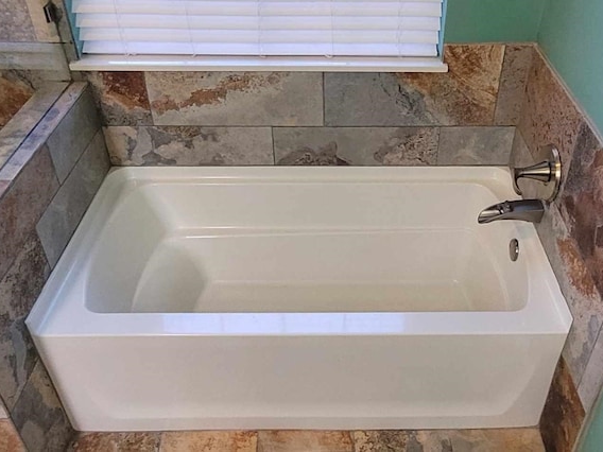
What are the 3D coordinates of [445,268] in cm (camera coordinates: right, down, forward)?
(48, 14, 201)

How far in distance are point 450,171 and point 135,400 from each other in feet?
3.90

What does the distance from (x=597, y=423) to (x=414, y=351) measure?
41cm

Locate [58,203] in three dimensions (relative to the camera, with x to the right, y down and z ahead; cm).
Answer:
(-65, -6, 159)

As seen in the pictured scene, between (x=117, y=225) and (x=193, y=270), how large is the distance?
1.06 ft

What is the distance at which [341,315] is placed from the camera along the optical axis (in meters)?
1.45

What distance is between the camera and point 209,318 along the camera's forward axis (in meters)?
1.44

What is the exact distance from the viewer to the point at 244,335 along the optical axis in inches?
55.2

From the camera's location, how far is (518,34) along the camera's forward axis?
1.70m

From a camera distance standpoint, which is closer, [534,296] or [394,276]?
[534,296]

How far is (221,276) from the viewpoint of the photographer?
2036 millimetres

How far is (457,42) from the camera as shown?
1.72 metres

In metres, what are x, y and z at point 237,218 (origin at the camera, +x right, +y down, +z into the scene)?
(-0.22, -0.03, 2.03)

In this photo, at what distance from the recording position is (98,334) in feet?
4.62

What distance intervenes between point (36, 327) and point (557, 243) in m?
1.28

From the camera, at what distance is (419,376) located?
1.49m

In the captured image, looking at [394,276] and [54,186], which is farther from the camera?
[394,276]

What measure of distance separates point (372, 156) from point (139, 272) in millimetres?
835

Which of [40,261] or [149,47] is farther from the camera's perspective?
[149,47]

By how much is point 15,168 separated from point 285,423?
0.95 m

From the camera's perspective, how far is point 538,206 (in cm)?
157
